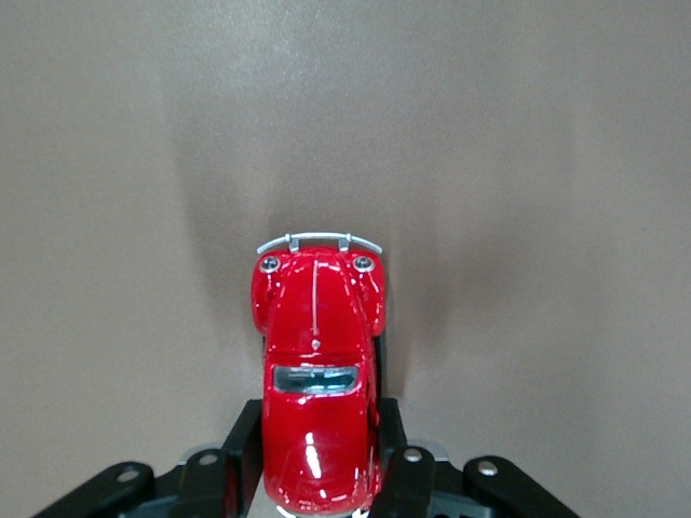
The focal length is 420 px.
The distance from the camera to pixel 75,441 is 17.3 centimeters.
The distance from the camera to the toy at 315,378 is 13.0 centimeters.
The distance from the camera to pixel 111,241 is 15.6 centimeters.
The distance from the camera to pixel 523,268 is 15.4 centimeters.
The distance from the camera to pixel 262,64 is 14.2 centimeters.
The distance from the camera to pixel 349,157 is 14.7 centimeters.
